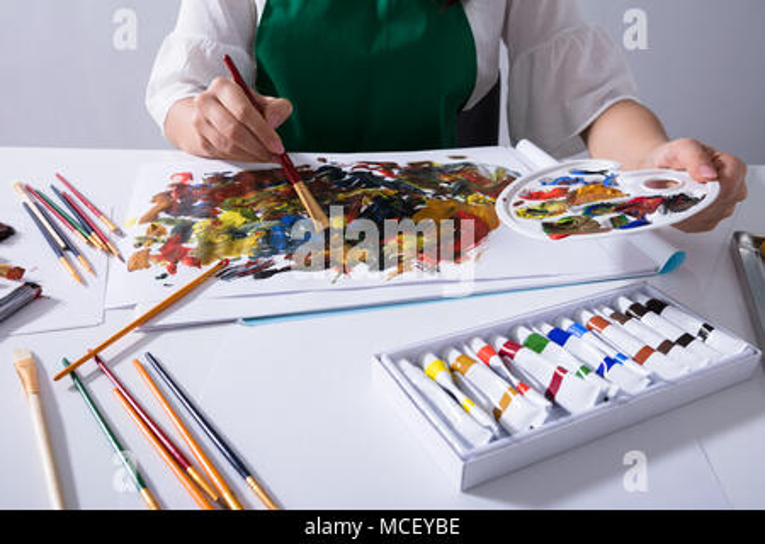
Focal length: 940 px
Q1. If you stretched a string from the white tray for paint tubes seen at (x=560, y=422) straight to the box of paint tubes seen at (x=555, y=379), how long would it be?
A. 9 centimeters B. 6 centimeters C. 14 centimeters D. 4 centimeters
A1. D.

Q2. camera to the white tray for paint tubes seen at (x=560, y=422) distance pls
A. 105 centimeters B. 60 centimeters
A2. B.

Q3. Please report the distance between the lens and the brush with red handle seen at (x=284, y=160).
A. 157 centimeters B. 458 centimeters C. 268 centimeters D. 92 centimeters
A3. D.

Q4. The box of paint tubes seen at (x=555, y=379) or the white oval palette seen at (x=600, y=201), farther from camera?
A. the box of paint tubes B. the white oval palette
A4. B.

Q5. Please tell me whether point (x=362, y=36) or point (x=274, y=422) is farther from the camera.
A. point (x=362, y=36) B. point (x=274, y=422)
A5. A.

